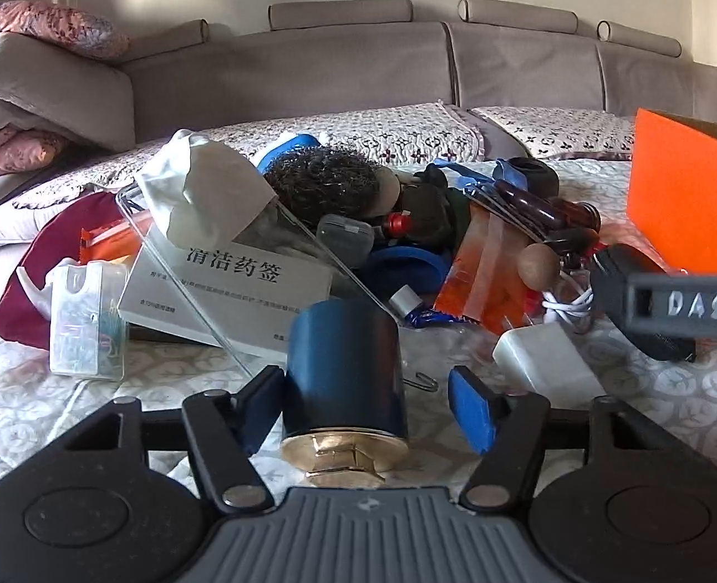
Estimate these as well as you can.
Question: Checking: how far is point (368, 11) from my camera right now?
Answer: Looks like 111.2 centimeters.

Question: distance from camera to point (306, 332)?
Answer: About 12.9 centimeters.

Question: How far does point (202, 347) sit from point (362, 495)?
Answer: Looks like 14.1 centimeters.

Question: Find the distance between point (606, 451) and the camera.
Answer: Roughly 6.7 centimeters.

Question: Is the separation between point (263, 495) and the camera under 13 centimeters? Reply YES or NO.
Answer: YES.

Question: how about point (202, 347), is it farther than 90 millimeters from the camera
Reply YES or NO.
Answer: YES.

